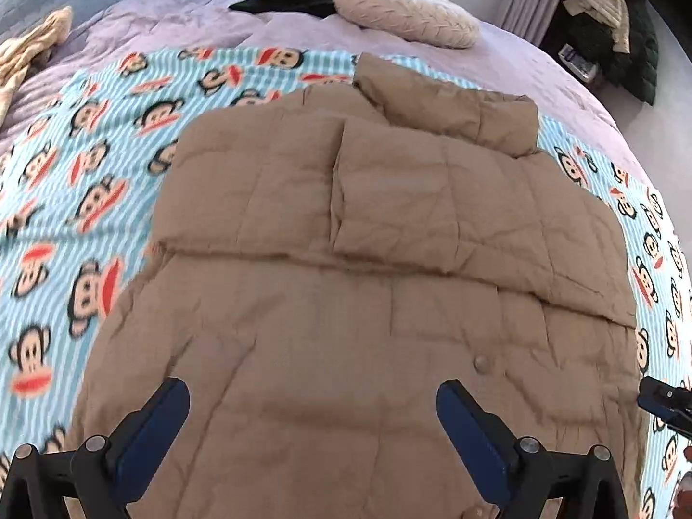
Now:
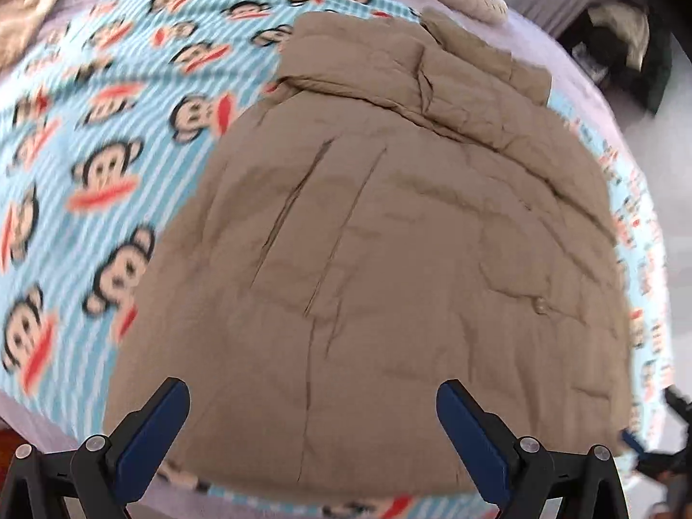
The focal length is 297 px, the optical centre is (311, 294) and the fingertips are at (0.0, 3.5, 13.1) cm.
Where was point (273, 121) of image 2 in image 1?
[132, 322]
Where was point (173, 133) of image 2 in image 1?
[69, 323]
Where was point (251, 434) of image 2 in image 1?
out of view
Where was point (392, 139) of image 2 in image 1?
[269, 319]
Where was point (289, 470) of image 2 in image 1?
out of view
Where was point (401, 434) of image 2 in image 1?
out of view
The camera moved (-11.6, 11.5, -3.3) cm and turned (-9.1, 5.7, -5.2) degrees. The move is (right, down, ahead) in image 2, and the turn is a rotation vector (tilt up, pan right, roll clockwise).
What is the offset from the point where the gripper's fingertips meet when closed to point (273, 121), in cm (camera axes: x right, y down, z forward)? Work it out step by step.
In image 1: (132, 322)
Lens distortion: too large to triangulate
Depth by eye ≈ 20.3 cm
Right of the camera ≈ -3.0 cm
Down from the camera ≈ -13.5 cm
From the fingertips = (right, down, depth) − fingertips = (-3.0, -13.5, 20.3) − (0.0, 3.5, 13.1) = (-3.0, -17.0, 7.2) cm
Is that point where the fingertips would close? no
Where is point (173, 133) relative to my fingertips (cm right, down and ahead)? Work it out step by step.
In image 1: (69, 323)
Lens distortion: too large to triangulate
Depth by eye ≈ 21.4 cm
Right of the camera ≈ -12.2 cm
Down from the camera ≈ -14.2 cm
From the fingertips = (right, down, depth) − fingertips = (-12.2, -14.2, 21.4) − (0.0, 3.5, 13.1) = (-12.2, -17.7, 8.3) cm
Is that point where the fingertips would close? no
